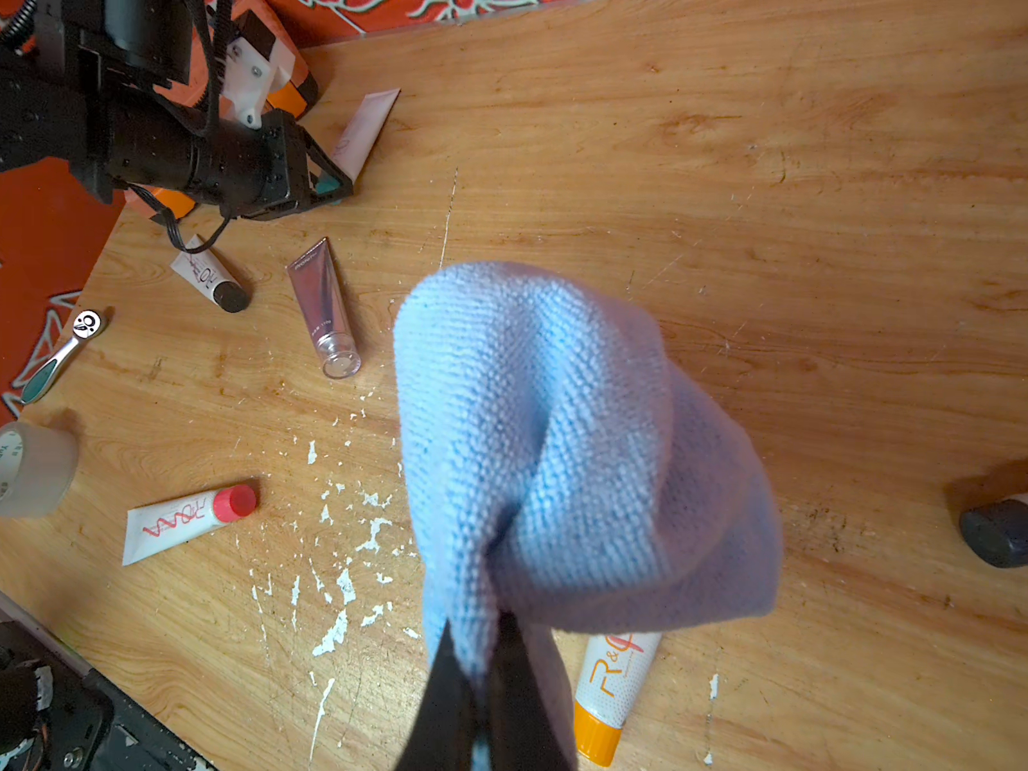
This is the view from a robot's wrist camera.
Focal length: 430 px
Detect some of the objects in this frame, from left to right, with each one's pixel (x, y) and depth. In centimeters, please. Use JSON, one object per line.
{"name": "teal handled ratchet", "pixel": [88, 324], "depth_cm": 54.1}
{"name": "white tube black cap", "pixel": [229, 295], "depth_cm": 45.6}
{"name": "white tube red cap", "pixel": [230, 504], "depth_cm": 36.6}
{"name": "pink tube", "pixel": [315, 283], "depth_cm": 43.5}
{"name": "purple tube clear cap", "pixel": [337, 351], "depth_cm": 38.1}
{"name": "white tube orange cap", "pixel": [596, 741], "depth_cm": 23.4}

